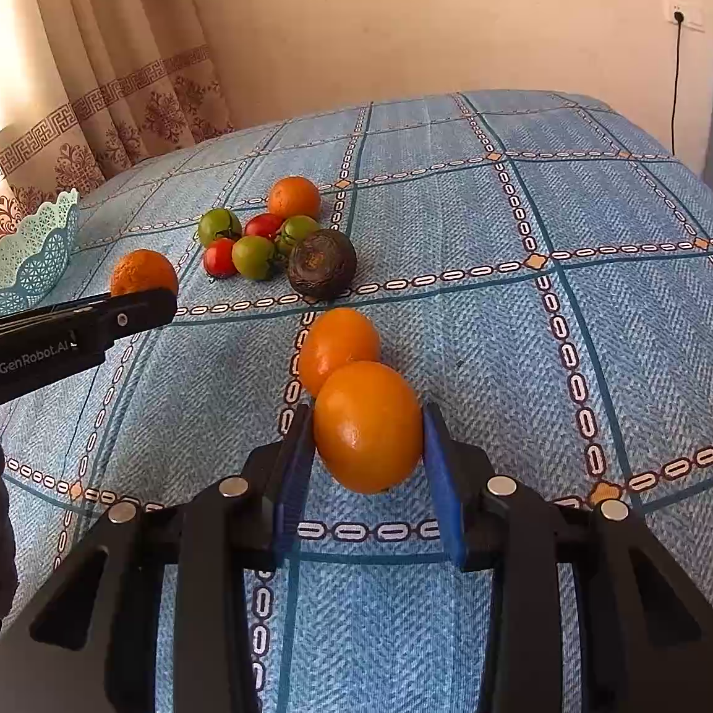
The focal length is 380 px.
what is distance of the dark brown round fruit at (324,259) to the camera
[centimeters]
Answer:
21 centimeters
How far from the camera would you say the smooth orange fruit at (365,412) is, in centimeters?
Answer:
11 centimeters
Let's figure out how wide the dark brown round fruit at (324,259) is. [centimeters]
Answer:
4 centimeters
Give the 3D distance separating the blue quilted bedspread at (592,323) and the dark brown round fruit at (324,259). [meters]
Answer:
0.14 meters
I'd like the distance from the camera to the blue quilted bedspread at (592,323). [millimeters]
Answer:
158 millimeters
